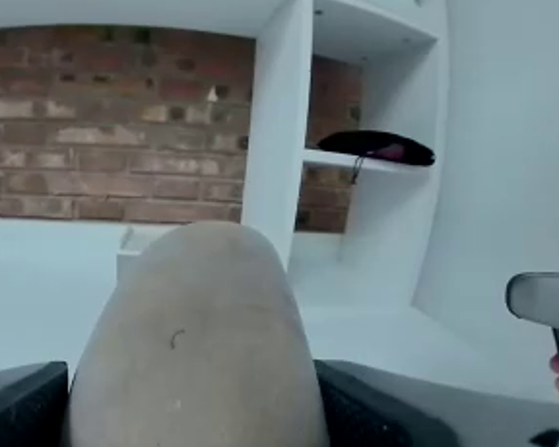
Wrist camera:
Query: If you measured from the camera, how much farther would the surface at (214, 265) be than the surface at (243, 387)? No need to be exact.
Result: 3cm
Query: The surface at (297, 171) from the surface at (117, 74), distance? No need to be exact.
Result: 47cm
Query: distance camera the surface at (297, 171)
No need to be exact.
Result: 42cm
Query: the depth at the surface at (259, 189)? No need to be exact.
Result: 54cm
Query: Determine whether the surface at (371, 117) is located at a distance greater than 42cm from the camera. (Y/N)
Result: Y
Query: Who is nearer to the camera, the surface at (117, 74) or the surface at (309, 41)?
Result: The surface at (309, 41)
